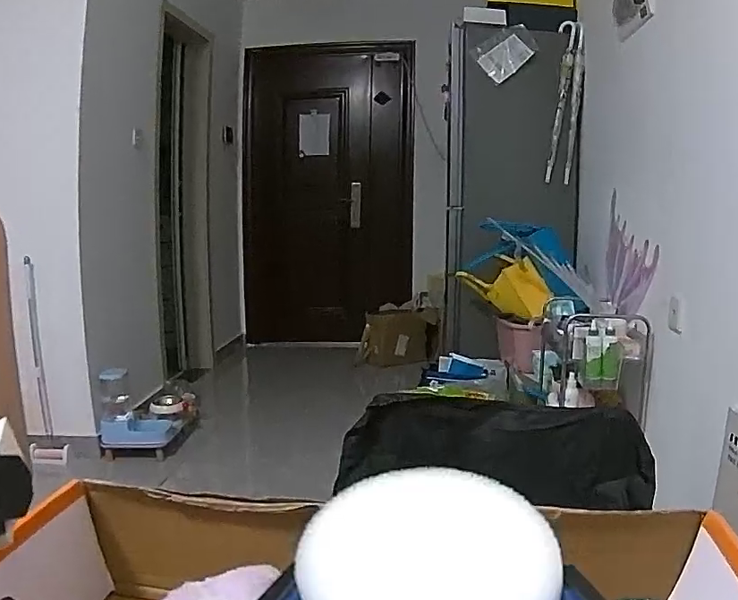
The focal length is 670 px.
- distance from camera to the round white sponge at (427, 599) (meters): 0.11
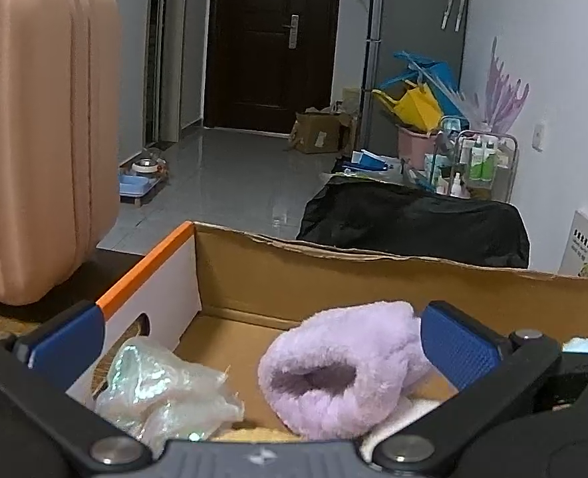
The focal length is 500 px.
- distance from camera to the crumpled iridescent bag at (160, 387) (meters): 0.20
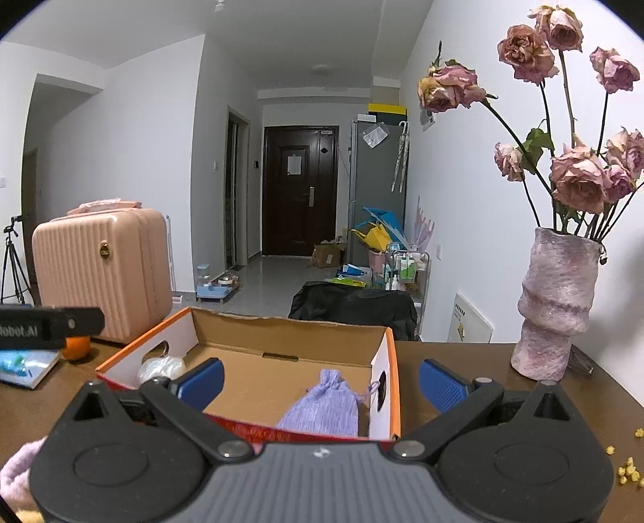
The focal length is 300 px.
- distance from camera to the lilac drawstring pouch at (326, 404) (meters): 0.29
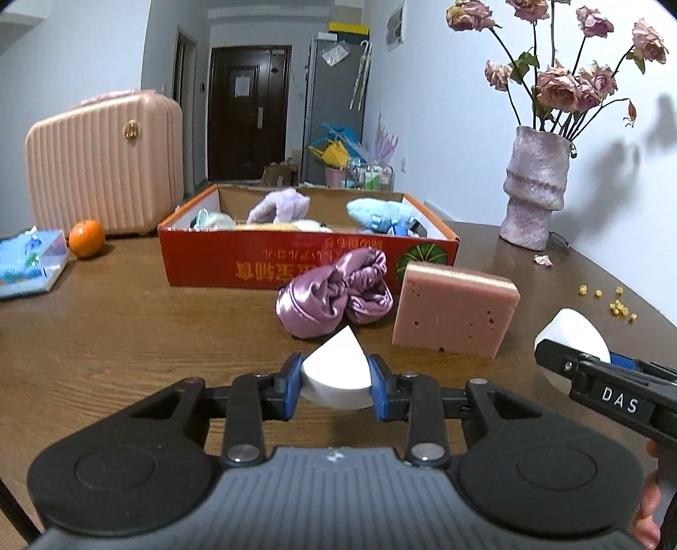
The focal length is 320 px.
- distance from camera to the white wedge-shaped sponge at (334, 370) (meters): 0.14
